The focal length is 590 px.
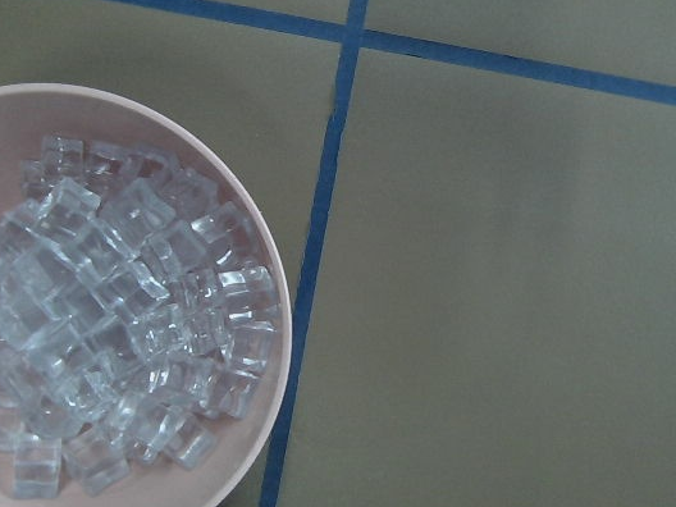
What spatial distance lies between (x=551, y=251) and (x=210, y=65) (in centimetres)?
21.9

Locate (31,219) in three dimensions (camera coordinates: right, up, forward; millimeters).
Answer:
(-146, 16, 286)

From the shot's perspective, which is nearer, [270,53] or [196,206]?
[196,206]

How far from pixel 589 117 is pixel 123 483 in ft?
1.03

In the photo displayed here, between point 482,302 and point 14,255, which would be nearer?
point 14,255

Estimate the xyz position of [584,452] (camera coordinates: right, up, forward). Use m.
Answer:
(0.143, -0.116, 0.338)

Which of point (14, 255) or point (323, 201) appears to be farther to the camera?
point (323, 201)

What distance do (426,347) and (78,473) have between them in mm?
193

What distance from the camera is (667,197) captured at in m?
0.33

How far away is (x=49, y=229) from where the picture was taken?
28.6 cm

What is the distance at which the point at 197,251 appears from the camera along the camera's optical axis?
283 mm

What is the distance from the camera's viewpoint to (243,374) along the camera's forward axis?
28.6 cm

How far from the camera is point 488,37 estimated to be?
33.3 cm

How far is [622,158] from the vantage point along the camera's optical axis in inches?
13.14

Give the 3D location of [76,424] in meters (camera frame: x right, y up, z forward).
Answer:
(-0.128, -0.084, 0.290)

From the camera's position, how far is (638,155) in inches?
13.14

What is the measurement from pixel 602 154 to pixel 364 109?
0.450 ft

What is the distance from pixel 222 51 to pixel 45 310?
16.7 cm

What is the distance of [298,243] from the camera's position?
13.28 inches

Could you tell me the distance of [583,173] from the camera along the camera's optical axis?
33.4cm

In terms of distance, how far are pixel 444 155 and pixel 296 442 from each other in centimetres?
18.5
